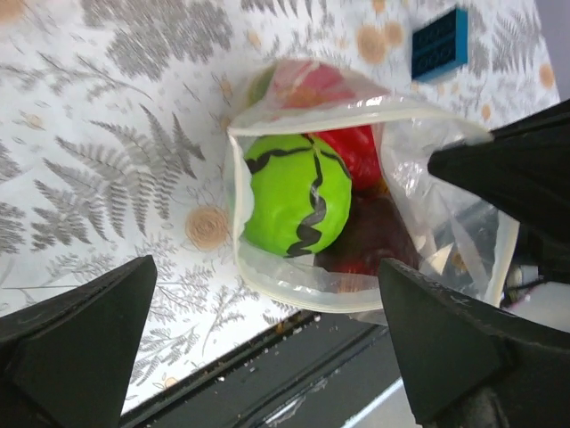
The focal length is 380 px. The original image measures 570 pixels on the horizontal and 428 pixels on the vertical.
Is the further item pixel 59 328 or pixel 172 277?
pixel 172 277

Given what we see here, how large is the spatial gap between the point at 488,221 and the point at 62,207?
0.300 m

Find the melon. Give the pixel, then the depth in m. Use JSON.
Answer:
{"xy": [297, 207], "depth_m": 0.215}

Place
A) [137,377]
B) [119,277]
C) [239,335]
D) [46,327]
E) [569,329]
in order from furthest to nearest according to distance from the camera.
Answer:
[569,329], [239,335], [137,377], [119,277], [46,327]

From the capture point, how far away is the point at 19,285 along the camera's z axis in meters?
0.274

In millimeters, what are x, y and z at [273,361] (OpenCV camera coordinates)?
(-11, 144, 371)

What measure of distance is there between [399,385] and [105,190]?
0.378 metres

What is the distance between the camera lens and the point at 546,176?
0.184 meters

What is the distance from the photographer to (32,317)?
0.082 meters

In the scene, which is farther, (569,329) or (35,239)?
(569,329)

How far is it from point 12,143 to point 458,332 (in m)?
0.318

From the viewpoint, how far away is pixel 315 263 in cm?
25.6

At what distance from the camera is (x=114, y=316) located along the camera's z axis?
0.356 feet

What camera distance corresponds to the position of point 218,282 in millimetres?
348

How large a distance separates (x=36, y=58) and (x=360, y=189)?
0.881 ft

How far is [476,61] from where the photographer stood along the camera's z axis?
546 millimetres

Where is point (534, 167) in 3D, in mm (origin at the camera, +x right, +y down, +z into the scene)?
(118, -22, 184)

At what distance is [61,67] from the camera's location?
29.5 centimetres
